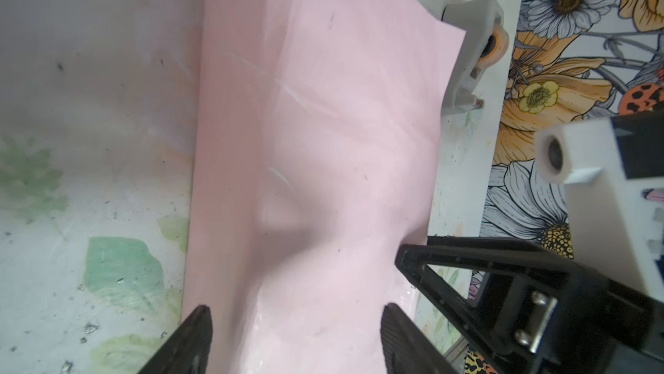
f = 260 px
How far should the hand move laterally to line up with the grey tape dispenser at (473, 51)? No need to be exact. right by 20 cm
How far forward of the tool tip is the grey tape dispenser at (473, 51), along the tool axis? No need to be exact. 25 cm
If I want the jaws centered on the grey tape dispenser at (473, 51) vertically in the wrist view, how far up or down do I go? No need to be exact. up by 7 cm
